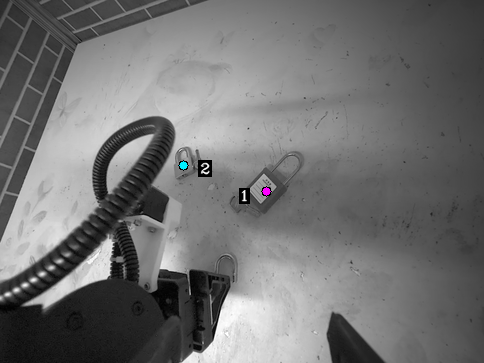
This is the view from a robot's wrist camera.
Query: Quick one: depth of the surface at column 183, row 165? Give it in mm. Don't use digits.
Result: Three hundred sixty-six millimetres.
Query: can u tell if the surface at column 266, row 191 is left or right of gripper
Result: Right.
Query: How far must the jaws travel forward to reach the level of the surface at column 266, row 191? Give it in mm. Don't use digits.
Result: Two hundred three millimetres.
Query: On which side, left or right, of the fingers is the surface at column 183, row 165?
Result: Left.
